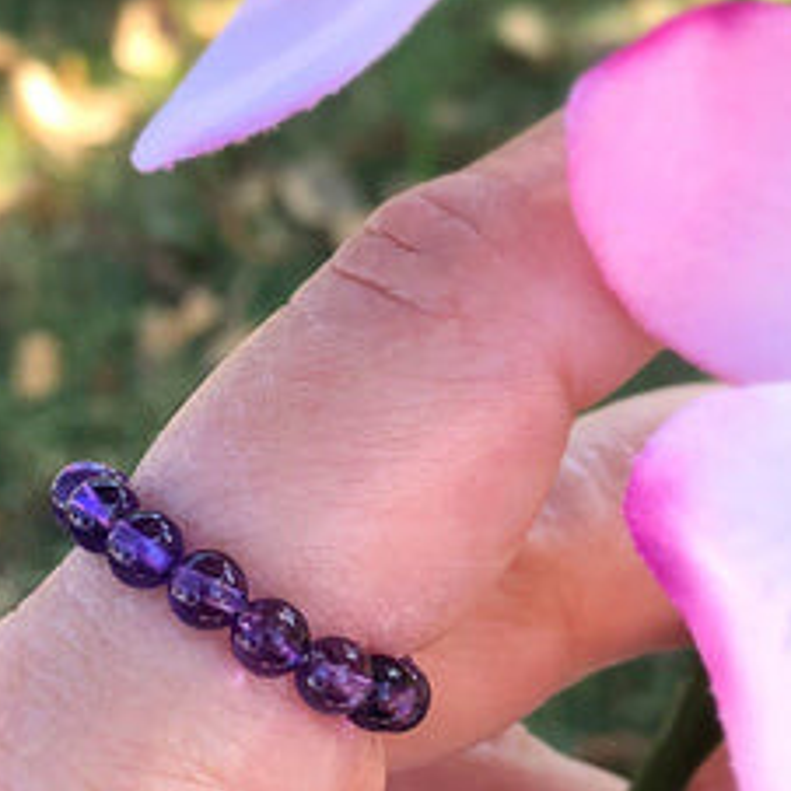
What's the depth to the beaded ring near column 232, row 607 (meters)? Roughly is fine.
0.18
